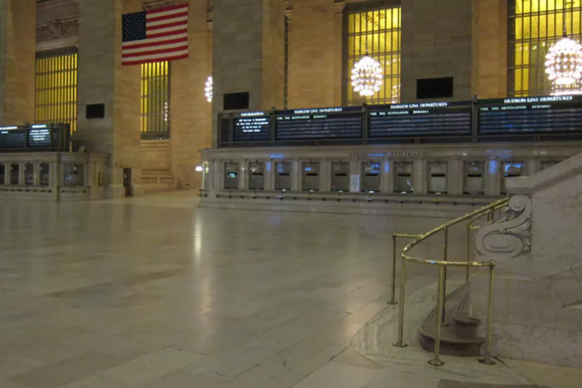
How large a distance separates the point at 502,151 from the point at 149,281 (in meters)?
13.3

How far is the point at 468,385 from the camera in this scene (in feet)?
12.8

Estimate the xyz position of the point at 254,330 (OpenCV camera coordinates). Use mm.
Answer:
(-333, 1241, 5012)

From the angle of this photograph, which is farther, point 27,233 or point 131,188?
point 131,188

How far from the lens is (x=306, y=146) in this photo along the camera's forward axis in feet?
66.8

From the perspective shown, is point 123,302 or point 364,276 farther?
point 364,276

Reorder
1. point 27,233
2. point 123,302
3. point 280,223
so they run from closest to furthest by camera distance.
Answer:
point 123,302 < point 27,233 < point 280,223

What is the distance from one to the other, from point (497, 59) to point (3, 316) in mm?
30344

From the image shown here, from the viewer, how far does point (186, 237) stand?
12.0 metres

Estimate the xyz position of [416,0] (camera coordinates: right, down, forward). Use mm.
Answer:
(4606, -7077, 20141)

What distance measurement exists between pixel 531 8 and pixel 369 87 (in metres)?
11.1

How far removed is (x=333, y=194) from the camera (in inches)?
784

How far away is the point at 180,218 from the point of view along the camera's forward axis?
17.1 metres

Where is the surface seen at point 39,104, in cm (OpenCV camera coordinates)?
(-2187, -780, 4775)

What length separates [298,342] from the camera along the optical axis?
467cm

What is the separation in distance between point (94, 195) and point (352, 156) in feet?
48.4

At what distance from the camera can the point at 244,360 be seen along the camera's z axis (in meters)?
4.19

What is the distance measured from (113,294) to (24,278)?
5.34 feet

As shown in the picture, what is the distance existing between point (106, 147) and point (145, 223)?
14.9 meters

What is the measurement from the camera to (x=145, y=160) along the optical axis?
39.3 metres

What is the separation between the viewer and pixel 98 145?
94.1 feet

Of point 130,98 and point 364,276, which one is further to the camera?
point 130,98

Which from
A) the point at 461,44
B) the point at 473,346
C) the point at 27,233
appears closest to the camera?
the point at 473,346
